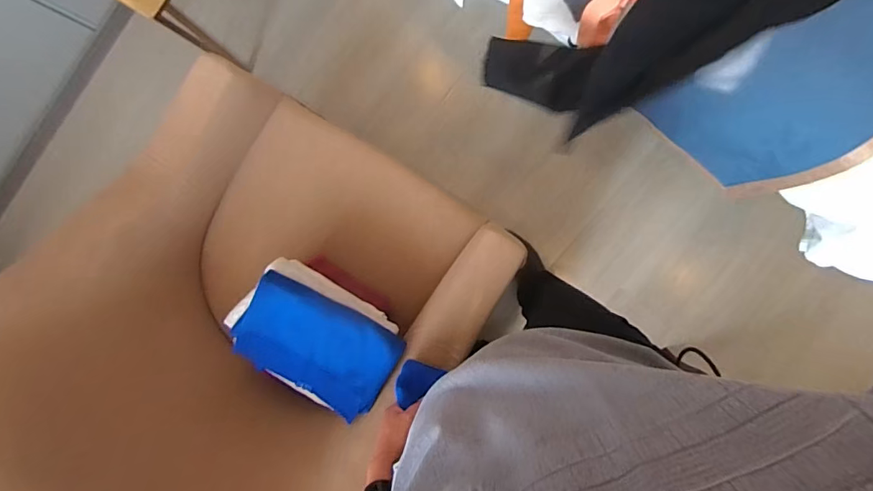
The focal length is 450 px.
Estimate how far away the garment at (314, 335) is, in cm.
88.0
